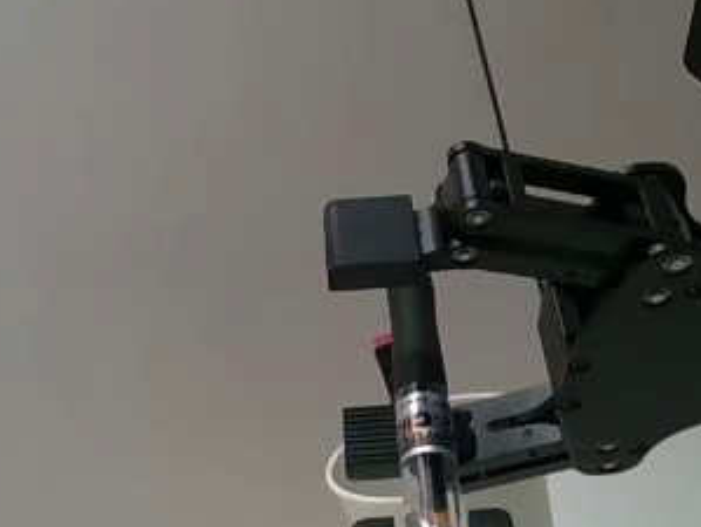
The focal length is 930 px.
Prompt: How far from the camera would you say the spot at pixel [681, 8] is?
Response: approximately 622 mm

Prompt: How far from the camera would you say the slim black pen located at [423, 439] is?
Response: approximately 175 mm

Prompt: How far from the camera would you say the spot at pixel [320, 139] is?
Response: approximately 479 mm

Prompt: How far from the camera would you say the spot at pixel [10, 251] is?
Response: approximately 408 mm

Prompt: How far from the camera would you say the spot at pixel [277, 511] is?
Response: approximately 484 mm

Prompt: How far from the camera would you say the spot at pixel [399, 240] is?
Response: approximately 177 mm

Prompt: Farther one, the spot at pixel [699, 48] or the spot at pixel [470, 8]?
Response: the spot at pixel [470, 8]

Prompt: distance from the slim black pen located at [423, 439] to the spot at pixel [699, 48]?
Response: approximately 194 mm

